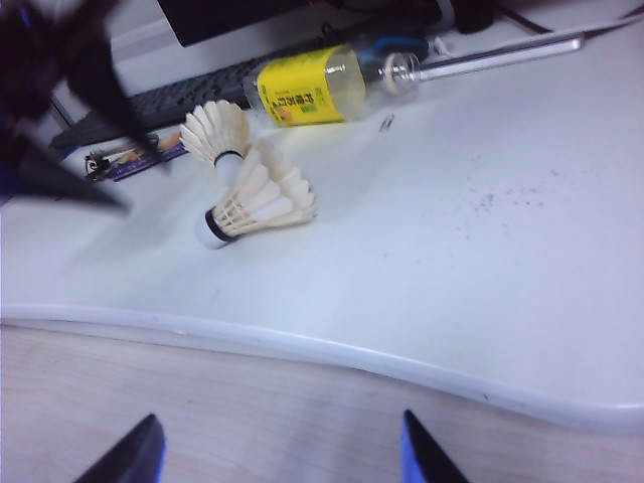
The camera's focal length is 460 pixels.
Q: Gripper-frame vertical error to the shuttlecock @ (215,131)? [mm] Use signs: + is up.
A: -52
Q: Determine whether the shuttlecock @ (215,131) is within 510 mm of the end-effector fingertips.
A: yes
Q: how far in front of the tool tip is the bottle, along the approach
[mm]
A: 348
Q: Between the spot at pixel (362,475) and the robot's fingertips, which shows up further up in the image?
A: the robot's fingertips
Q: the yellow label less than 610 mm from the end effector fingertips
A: yes
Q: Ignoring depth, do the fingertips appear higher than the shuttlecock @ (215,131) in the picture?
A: no
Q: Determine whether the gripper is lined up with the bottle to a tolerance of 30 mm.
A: yes
